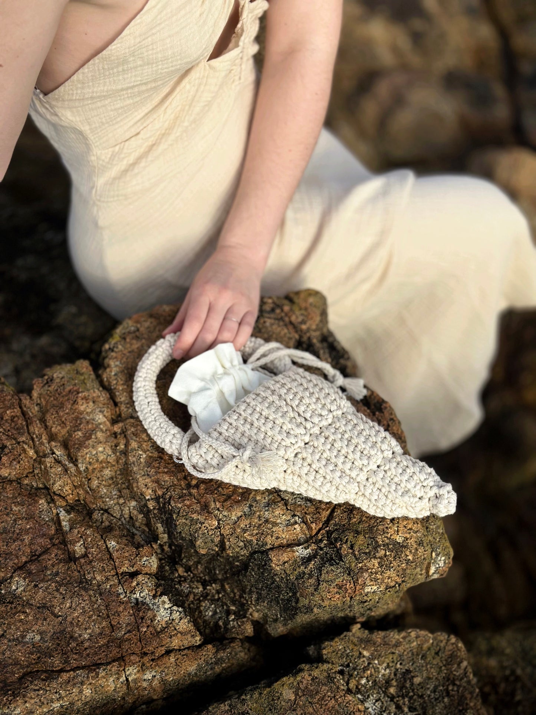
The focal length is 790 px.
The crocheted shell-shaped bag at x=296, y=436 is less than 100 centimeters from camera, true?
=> Yep
